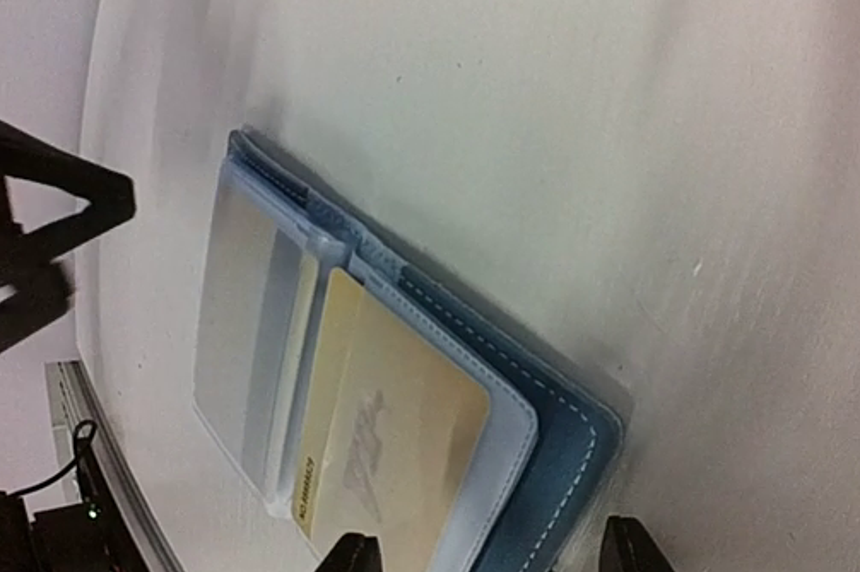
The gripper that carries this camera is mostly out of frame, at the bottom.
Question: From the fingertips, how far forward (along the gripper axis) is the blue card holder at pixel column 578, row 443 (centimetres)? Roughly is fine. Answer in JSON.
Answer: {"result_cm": 1}

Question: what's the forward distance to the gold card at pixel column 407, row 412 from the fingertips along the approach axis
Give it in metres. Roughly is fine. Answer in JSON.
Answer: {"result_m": 0.03}

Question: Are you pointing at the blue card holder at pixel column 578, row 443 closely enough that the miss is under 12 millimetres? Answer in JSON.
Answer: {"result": false}

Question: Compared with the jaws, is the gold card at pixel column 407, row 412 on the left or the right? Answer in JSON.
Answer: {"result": "left"}

